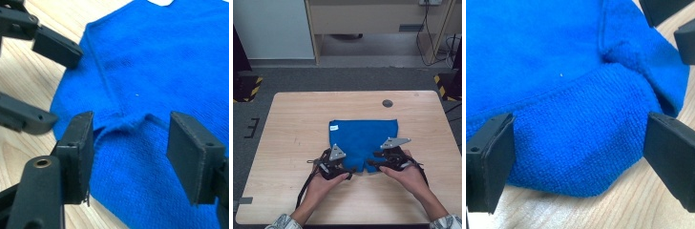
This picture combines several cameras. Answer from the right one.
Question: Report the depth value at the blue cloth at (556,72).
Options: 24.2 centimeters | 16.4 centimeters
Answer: 16.4 centimeters

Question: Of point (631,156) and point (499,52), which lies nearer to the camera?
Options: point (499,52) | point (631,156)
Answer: point (631,156)

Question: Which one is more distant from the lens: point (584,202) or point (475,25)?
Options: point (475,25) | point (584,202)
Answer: point (475,25)

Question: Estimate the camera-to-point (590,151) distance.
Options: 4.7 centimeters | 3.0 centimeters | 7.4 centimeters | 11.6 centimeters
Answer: 11.6 centimeters

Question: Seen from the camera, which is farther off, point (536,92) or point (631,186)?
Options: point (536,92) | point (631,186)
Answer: point (536,92)

